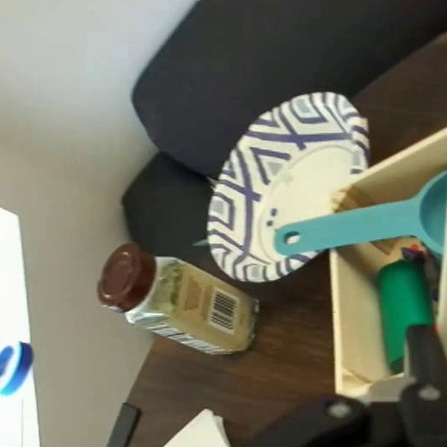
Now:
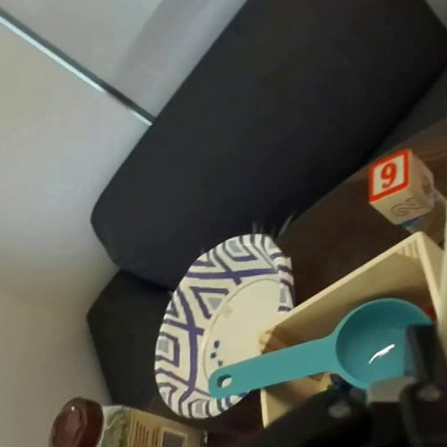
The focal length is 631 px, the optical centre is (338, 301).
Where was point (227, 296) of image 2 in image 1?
[288, 162]
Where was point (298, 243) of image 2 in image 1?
[374, 108]
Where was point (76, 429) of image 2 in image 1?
[129, 274]
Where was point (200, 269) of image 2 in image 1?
[263, 129]
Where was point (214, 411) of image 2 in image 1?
[272, 275]
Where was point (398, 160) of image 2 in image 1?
out of view
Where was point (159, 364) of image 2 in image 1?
[212, 226]
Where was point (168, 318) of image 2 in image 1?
[224, 179]
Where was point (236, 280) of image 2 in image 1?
[300, 145]
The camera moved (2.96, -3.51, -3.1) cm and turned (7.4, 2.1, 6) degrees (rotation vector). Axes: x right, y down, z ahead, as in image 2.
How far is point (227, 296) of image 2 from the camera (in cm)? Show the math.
Same point in image 1: (288, 162)
Lens distortion: small
With the camera's turn undone = (288, 162) rotated by (-7.4, -2.1, -6) degrees = (256, 252)
Shift in y = 252 − 296 = -44 px
Pixels from centre = 252 − 301 = -49 px
Depth = (focal length × move down − pixels from centre × move ahead) / shift = (631 × (-3.51) − (-49) × (-3.1)) / (-44) = (-2214.81 − 151.9) / (-44) = -2366.71 / (-44) = 53.8 cm
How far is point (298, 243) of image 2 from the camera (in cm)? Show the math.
Same point in image 1: (374, 108)
Lens distortion: small
With the camera's turn undone = (374, 108) rotated by (-7.4, -2.1, -6) degrees = (335, 193)
Shift in y = 193 − 243 = -50 px
Pixels from centre = 193 − 301 = -108 px
Depth = (focal length × move down − pixels from centre × move ahead) / shift = (631 × (-3.51) − (-108) × (-3.1)) / (-50) = (-2214.81 − 334.8) / (-50) = -2549.61 / (-50) = 51.0 cm
